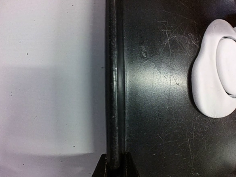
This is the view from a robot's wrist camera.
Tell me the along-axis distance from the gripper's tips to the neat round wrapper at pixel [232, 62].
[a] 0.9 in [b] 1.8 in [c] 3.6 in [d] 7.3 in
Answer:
[b] 1.8 in
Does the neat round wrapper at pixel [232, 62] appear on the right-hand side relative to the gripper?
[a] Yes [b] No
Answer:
[a] Yes
